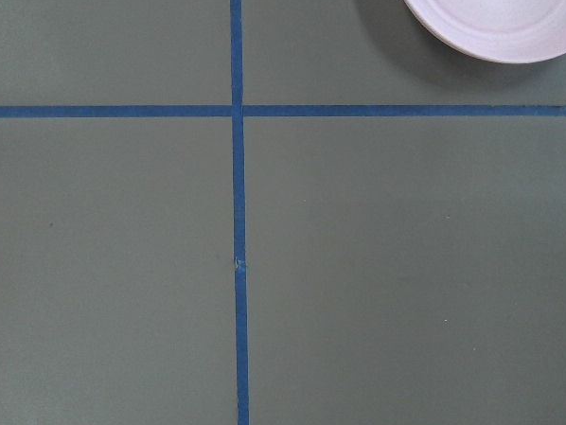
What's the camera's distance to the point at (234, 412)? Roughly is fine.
The distance between the lens and the point at (234, 412) is 0.39 metres.

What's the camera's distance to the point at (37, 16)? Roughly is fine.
The distance between the lens and the point at (37, 16) is 0.38 metres.

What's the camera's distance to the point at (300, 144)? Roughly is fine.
The distance between the lens and the point at (300, 144) is 0.39 metres.

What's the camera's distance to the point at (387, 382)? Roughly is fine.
The distance between the lens and the point at (387, 382) is 0.40 metres.

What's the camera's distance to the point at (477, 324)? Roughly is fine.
The distance between the lens and the point at (477, 324) is 0.40 metres.

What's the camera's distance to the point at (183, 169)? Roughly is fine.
The distance between the lens and the point at (183, 169) is 0.38 metres.

